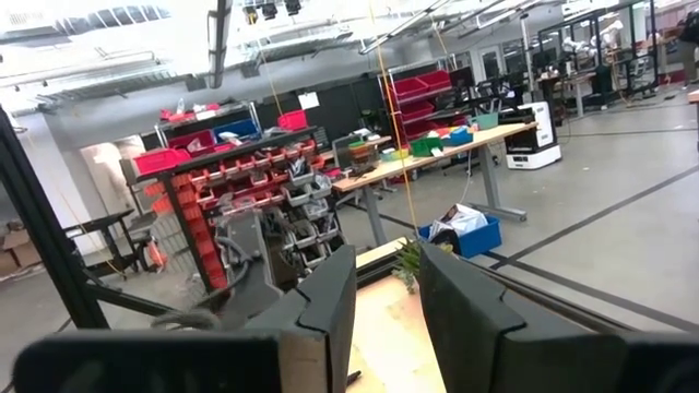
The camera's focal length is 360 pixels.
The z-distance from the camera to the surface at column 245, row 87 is 4.90 meters.
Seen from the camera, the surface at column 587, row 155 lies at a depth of 4.07 meters.
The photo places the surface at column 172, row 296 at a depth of 3.09 meters.
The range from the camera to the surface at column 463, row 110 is 4.40 meters.
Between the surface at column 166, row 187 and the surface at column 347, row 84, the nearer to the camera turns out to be the surface at column 166, row 187.
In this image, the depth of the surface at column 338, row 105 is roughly 4.92 meters.
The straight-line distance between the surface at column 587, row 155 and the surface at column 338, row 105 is 3.15 meters.
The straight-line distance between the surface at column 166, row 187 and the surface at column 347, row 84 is 3.19 meters.
